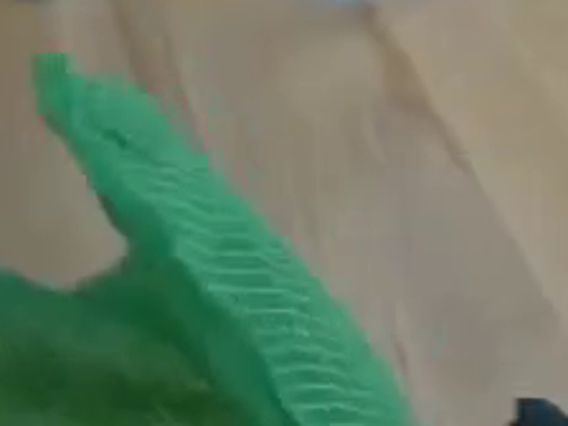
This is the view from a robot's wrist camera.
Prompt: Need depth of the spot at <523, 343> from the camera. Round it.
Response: 24 cm

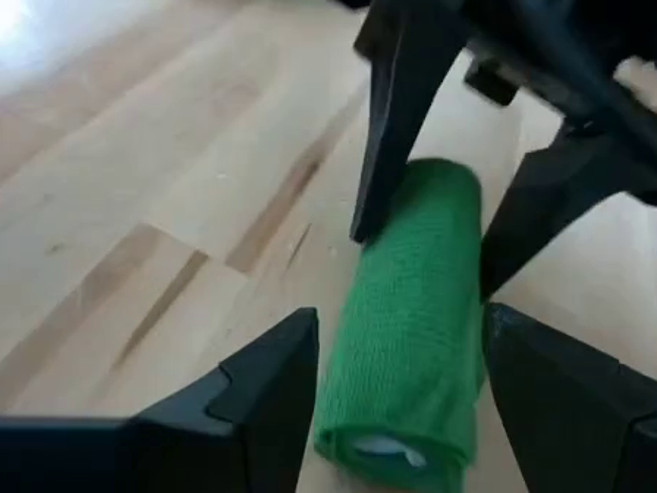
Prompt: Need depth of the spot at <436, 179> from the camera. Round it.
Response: 17 cm

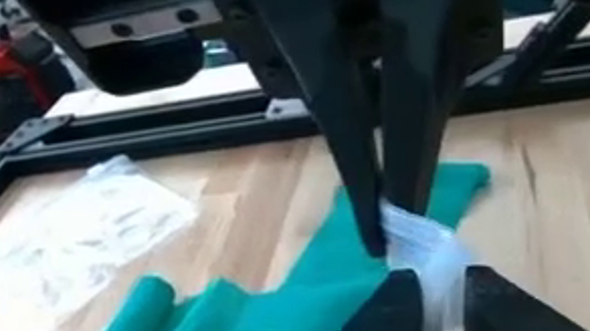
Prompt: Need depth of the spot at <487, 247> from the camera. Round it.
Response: 42 cm

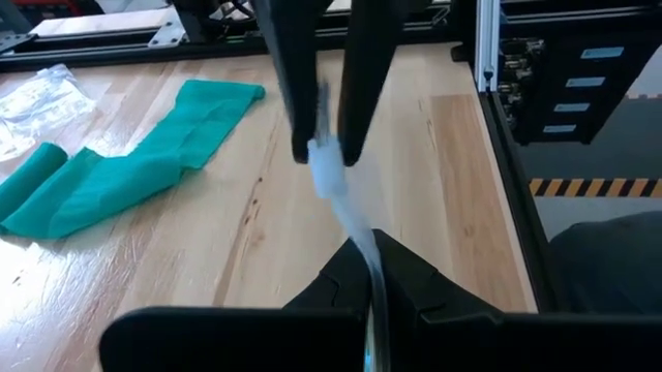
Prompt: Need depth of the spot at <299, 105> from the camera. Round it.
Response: 9 cm

